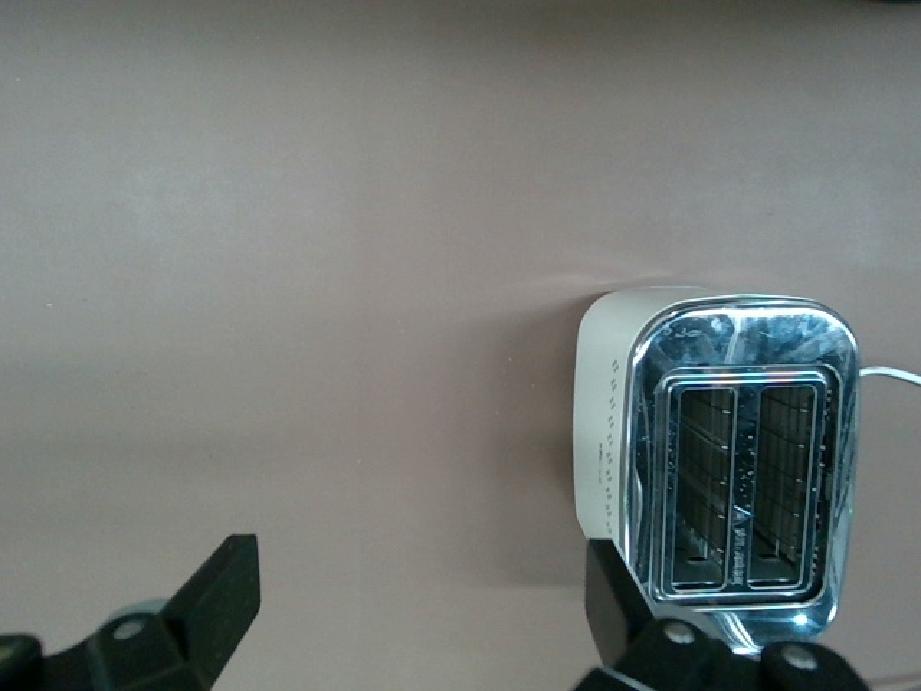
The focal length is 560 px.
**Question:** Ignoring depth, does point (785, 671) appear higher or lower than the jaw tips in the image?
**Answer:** Lower.

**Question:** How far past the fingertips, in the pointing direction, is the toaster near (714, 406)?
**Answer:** Approximately 20.6 cm.

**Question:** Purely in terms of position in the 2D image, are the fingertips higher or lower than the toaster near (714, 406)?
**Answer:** Lower.

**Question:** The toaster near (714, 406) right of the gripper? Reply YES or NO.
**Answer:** YES.

